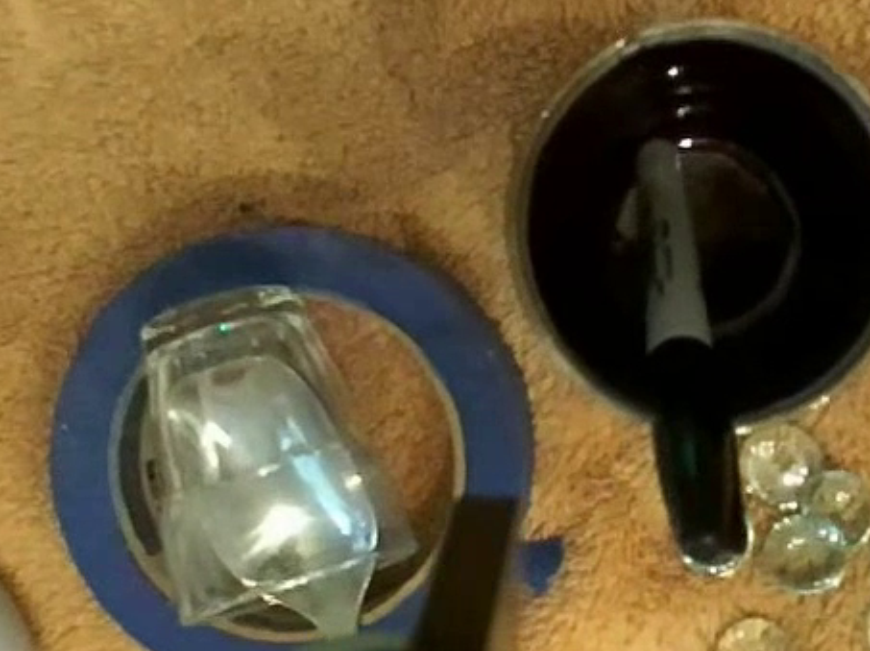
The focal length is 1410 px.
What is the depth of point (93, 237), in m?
0.339
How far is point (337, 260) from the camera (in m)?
0.313
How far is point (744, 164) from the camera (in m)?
0.326
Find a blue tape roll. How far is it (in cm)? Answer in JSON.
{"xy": [329, 264], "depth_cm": 31.3}
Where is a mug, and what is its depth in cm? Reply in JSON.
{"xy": [730, 244], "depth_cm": 32.9}
